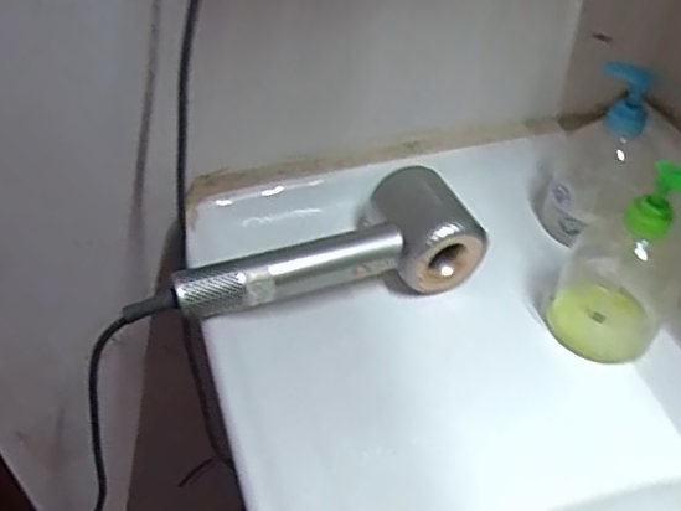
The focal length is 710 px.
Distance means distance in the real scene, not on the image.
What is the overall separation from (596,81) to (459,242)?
248 millimetres

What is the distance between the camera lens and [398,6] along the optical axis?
1.956 feet

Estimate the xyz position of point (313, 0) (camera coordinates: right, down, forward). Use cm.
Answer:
(-2.2, -20.4, 57.1)

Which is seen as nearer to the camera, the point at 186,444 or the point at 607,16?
the point at 607,16

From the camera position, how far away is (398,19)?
1.983ft

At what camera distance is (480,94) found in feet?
2.190

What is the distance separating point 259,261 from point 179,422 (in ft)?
1.759

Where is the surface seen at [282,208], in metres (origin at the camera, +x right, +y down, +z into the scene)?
(-0.053, -0.043, 0.655)

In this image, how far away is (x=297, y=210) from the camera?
0.660 metres

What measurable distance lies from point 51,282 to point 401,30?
0.398m

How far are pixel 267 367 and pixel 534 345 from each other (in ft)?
0.720

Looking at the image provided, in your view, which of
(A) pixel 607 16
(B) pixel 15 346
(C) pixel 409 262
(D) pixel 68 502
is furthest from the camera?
(D) pixel 68 502

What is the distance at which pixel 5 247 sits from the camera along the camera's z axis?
24.38 inches

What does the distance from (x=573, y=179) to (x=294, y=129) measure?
253mm

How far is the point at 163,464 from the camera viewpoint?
1.066 meters

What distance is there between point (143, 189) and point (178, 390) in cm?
42.7

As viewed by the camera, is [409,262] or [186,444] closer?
[409,262]

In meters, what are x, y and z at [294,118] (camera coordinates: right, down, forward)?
(-0.041, -0.124, 0.643)

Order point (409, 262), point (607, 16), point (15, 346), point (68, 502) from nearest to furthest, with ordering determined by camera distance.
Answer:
point (409, 262) < point (607, 16) < point (15, 346) < point (68, 502)

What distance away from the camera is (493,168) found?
2.293 ft

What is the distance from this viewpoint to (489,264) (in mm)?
631

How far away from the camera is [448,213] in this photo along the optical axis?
0.572 meters
